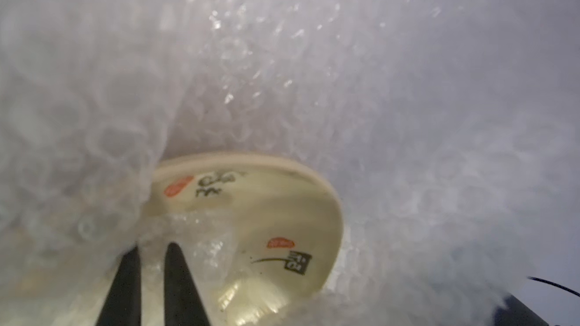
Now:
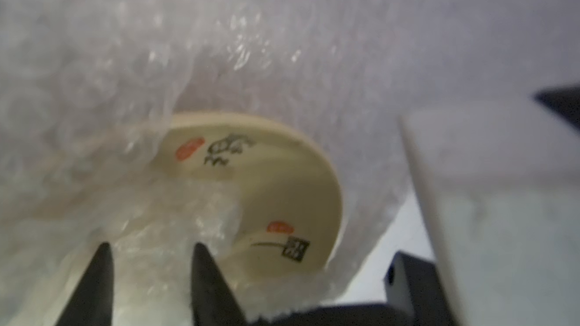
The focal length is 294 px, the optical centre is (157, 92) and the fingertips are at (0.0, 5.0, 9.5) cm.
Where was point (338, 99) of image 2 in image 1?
[334, 114]
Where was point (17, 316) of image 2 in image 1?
out of view
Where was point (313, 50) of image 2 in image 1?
[306, 74]
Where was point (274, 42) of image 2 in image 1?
[264, 72]
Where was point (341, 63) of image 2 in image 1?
[337, 81]
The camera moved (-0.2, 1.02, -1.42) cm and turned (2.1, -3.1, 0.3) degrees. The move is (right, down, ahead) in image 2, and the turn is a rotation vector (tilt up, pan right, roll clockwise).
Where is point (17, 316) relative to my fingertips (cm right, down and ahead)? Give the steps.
Match in image 1: out of view, so can't triangulate
Estimated depth ≈ 9.4 cm
Right of the camera ≈ -4.5 cm
Down from the camera ≈ 6.7 cm
From the fingertips = (right, down, depth) − fingertips = (-4.5, 6.7, 9.4) − (0.0, 5.0, 9.5) = (-4.5, 1.7, -0.1) cm
Between the fingers? maybe
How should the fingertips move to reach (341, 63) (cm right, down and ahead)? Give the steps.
Match in image 1: (337, 81)
Lens distortion: small
With the camera's turn undone = (337, 81) rotated by (-2.1, 3.1, -0.3) degrees = (359, 91)
Parallax in y = 91 − 63 = 28 px
Pixels from centre = 91 − 92 = -1 px
Depth = (focal length × move down − pixels from centre × move ahead) ÷ parallax = (294 × 1.02 − (-1) × (-1.42)) ÷ 28 = (299.88 − 1.42) ÷ 28 = 298.46 ÷ 28 = 10.7 cm
Right of the camera = (x − centre x) × depth ÷ focal length = (341 − 157) × 10.7 ÷ 294 = 6.7 cm
Down from the camera = (y − centre y) × depth ÷ focal length = (63 − 92) × 10.7 ÷ 294 = -1.1 cm
From the fingertips = (right, down, depth) − fingertips = (6.7, -1.1, 10.7) − (0.0, 5.0, 9.5) = (6.7, -6.1, 1.2) cm
Between the fingers? no
